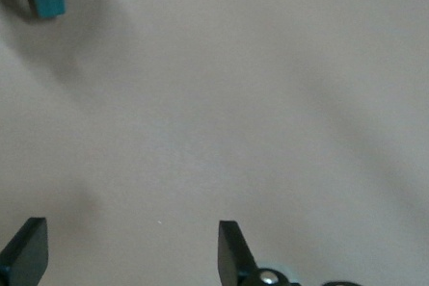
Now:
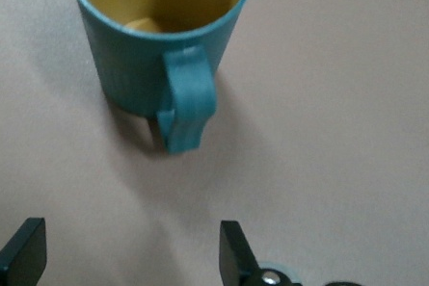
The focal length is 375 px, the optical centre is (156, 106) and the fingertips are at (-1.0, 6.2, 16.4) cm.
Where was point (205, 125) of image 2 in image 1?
out of view
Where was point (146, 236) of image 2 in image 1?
[29, 88]
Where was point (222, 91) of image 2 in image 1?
out of view
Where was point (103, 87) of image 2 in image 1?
out of view
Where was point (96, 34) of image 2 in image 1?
out of view
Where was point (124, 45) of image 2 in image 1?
out of view
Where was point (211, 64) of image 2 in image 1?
out of view
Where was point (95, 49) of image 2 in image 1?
out of view
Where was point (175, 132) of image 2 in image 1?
out of view
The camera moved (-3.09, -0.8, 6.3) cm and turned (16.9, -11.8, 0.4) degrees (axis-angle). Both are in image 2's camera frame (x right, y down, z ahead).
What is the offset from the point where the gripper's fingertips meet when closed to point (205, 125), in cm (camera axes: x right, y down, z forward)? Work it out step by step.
Match in image 1: out of view, so can't triangulate
Depth ≈ 23.4 cm
Right of the camera = (x − centre x) × depth ÷ focal length = (205 − 156) × 23.4 ÷ 375 = 3.1 cm
Down from the camera = (y − centre y) × depth ÷ focal length = (125 − 106) × 23.4 ÷ 375 = 1.2 cm
Offset = (right, down, depth) − fingertips = (3.1, 1.2, 23.4) − (-1.0, 6.2, 16.4) = (4.1, -5.0, 7.0) cm
Between the fingers? no
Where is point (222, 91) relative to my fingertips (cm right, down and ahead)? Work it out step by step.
Match in image 1: out of view, so can't triangulate
Depth ≈ 24.4 cm
Right of the camera = (x − centre x) × depth ÷ focal length = (222 − 156) × 24.4 ÷ 375 = 4.3 cm
Down from the camera = (y − centre y) × depth ÷ focal length = (91 − 106) × 24.4 ÷ 375 = -1.0 cm
Offset = (right, down, depth) − fingertips = (4.3, -1.0, 24.4) − (-1.0, 6.2, 16.4) = (5.3, -7.2, 8.0) cm
Between the fingers? no
